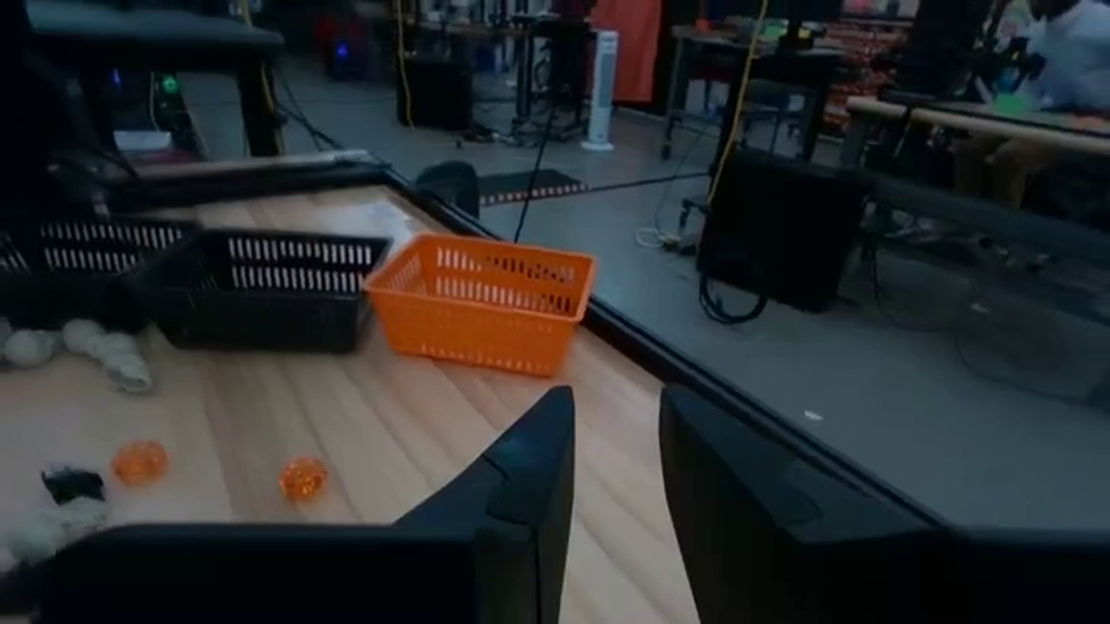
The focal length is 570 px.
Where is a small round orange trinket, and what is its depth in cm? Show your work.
Location: (302, 482)
Edges: (280, 479), (326, 479)
Apparent size = 326 - 280 = 46 px
True size ≈ 2.4 cm
Distance = focal length × true size / apparent size = 570 × 2.4 / 46 = 29.7 cm
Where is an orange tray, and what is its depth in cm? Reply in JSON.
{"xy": [510, 285], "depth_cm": 48.0}
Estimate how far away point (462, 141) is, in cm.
431.7
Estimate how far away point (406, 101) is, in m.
4.51
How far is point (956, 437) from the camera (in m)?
1.77
